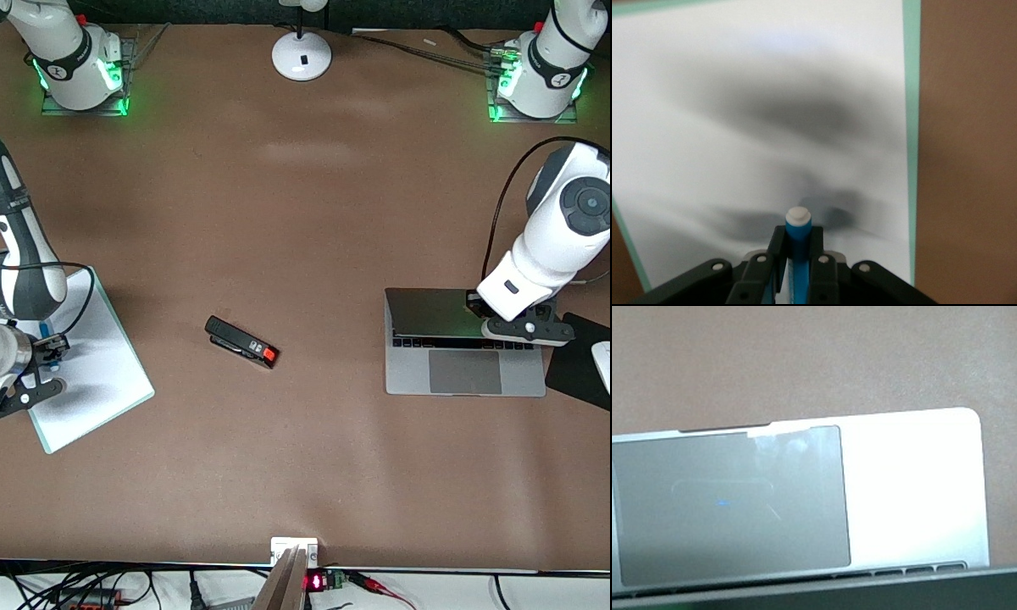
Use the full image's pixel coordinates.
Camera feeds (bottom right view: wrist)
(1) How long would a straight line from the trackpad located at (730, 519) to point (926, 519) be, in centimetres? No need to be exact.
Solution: 12
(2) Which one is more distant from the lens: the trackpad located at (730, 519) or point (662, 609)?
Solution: trackpad located at (730, 519)
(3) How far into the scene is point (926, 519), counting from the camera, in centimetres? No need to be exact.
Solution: 30
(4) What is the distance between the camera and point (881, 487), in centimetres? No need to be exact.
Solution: 29
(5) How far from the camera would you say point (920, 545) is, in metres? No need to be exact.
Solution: 0.30
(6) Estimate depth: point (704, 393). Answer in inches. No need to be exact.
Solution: 11
